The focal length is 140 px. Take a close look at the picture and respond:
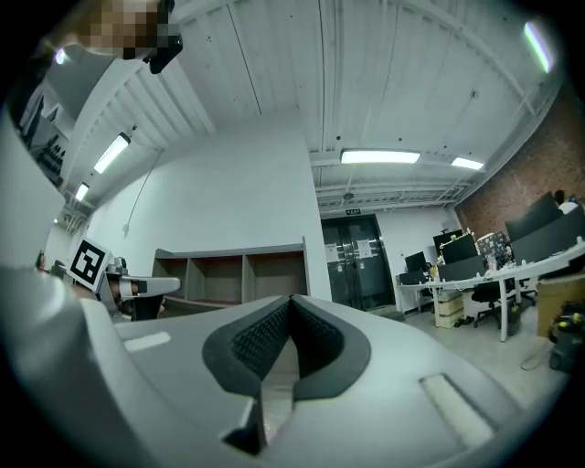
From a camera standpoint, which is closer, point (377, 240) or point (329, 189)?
point (329, 189)

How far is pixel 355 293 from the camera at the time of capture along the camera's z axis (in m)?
2.880

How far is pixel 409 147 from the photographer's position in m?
1.699

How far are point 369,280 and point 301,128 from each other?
10.818ft

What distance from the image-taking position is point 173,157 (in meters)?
1.265

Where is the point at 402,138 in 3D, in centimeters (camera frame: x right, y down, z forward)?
(167.5, -140.7, 156.8)

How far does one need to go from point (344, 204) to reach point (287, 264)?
304.2cm

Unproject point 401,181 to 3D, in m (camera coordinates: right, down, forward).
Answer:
(2.259, -1.012, 2.382)

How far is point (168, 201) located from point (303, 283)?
1.306m

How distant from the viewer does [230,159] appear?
1019mm

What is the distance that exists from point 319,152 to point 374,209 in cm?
213.2

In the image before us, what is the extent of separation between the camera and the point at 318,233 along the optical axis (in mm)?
698

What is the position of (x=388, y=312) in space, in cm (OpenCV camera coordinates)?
(212.0, 184.5, 245.9)

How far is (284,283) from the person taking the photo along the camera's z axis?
0.620m

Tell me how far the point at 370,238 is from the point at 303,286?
129.75 inches

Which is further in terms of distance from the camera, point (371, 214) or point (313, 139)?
point (371, 214)

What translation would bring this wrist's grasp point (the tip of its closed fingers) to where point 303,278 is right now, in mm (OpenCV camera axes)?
(53, 174, 515)

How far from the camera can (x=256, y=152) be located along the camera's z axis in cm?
100.8

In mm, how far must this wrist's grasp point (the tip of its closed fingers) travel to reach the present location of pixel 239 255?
518

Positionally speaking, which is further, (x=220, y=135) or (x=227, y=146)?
(x=220, y=135)

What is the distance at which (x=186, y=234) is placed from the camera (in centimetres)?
80.5

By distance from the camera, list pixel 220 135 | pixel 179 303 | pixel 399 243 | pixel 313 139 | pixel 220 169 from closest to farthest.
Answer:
1. pixel 179 303
2. pixel 220 169
3. pixel 220 135
4. pixel 313 139
5. pixel 399 243

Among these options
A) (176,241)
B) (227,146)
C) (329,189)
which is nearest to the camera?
(176,241)

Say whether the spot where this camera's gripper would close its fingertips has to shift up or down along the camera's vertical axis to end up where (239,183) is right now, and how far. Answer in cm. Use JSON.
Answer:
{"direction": "up", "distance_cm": 37.6}

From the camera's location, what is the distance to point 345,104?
1227 millimetres

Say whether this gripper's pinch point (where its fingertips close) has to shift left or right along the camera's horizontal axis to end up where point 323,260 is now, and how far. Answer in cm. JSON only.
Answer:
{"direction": "right", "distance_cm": 14.7}

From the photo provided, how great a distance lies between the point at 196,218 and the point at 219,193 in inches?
9.26
